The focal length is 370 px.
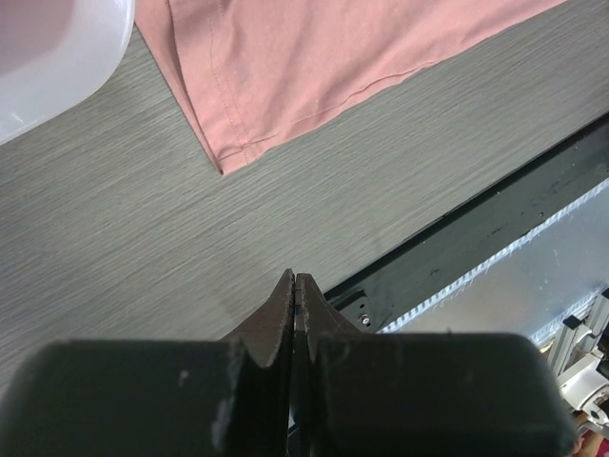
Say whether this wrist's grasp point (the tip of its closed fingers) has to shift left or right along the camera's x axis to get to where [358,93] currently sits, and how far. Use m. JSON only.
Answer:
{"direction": "right", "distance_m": 0.041}

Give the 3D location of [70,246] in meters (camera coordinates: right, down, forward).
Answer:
(-0.152, 0.010, 0.239)

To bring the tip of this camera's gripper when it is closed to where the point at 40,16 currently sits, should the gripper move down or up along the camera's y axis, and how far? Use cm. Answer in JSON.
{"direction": "up", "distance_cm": 8.1}

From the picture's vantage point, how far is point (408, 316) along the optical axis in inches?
18.88

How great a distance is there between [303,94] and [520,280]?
1.636 ft

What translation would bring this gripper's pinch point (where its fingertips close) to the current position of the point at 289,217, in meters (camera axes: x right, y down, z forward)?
(-0.010, -0.029, 0.159)

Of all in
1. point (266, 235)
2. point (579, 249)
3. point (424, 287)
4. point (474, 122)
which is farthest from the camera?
point (579, 249)

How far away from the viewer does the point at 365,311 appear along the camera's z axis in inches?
16.78

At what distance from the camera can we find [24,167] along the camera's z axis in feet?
0.668

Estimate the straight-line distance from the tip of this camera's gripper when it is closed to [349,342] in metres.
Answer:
0.116

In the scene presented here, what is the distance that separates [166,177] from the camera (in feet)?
0.798

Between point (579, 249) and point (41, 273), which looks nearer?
point (41, 273)

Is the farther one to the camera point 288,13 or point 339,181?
point 339,181

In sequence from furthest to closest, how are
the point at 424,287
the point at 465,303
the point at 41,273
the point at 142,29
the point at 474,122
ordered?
the point at 465,303, the point at 424,287, the point at 474,122, the point at 41,273, the point at 142,29

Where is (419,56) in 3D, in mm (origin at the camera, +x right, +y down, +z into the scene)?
(84, -128, 272)

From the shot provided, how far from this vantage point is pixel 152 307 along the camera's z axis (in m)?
0.295

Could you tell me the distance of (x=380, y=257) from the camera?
0.396 m

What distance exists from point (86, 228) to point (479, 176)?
1.194ft

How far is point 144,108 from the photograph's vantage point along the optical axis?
215 millimetres

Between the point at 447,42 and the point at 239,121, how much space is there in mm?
170

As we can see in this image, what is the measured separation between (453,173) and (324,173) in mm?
151

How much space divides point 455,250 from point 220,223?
0.972 ft

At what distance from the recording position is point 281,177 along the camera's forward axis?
283 millimetres

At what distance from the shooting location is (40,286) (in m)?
0.244

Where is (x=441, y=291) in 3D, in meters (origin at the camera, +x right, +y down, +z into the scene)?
(0.175, 0.079, 0.482)

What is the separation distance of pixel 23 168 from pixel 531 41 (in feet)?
1.296

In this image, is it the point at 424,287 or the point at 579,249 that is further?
the point at 579,249
